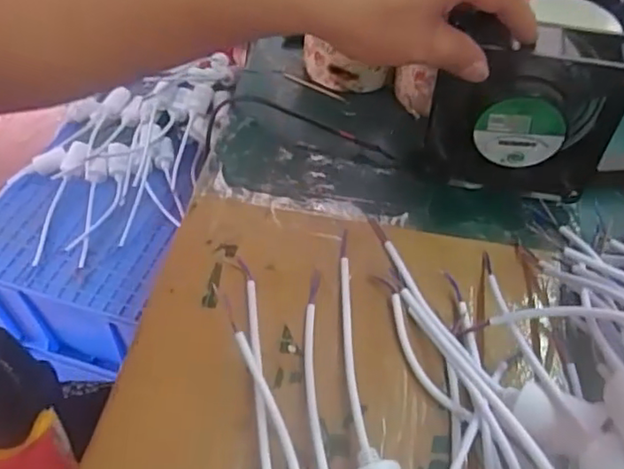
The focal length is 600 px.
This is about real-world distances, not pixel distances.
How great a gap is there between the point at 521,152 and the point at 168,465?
29.6 cm

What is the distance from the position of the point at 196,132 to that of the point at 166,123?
4.5 cm

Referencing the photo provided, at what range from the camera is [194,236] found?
0.414 m

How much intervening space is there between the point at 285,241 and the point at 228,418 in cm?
12.9

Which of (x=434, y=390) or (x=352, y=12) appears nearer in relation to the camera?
(x=352, y=12)

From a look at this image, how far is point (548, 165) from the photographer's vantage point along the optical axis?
1.383ft

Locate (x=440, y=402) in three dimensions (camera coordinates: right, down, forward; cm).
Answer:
(7.3, 9.6, 33.5)

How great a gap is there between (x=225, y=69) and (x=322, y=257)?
23.62 inches

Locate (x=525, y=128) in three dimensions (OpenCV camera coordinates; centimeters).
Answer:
(14.2, -7.0, 39.1)

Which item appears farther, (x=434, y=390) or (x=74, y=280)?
(x=74, y=280)

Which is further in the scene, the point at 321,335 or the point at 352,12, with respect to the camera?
the point at 321,335

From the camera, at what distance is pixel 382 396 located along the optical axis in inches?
13.55

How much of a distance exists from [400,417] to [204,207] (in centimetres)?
19.8

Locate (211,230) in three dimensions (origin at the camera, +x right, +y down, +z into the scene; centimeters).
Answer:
(-6.8, -0.3, 41.6)

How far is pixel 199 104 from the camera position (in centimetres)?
87.3

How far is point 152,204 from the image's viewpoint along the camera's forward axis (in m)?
0.821

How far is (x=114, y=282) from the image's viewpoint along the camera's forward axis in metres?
0.751

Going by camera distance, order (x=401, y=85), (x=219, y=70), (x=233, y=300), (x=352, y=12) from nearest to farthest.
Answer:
(x=352, y=12), (x=233, y=300), (x=401, y=85), (x=219, y=70)

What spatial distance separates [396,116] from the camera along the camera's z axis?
49.5cm

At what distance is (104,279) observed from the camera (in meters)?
0.754

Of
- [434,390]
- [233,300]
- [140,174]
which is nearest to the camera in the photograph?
[434,390]

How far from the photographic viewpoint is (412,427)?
33.3cm

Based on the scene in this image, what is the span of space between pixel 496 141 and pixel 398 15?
0.144m
